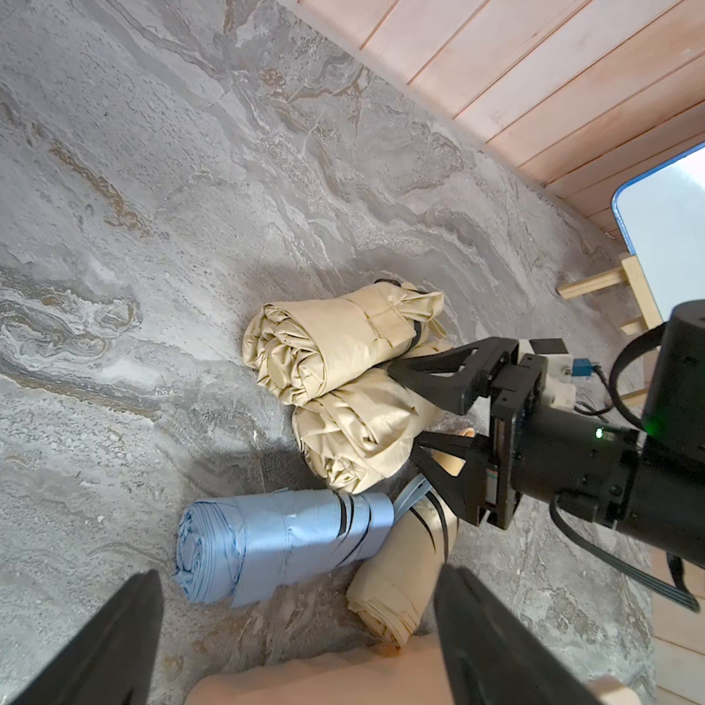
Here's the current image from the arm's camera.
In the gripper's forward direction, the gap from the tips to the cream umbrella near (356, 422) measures 16 cm.
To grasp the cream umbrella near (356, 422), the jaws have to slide right.
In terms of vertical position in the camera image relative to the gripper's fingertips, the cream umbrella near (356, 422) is further up.
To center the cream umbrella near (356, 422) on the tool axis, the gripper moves 4 cm to the right and 7 cm down.
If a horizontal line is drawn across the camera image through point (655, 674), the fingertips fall above it.
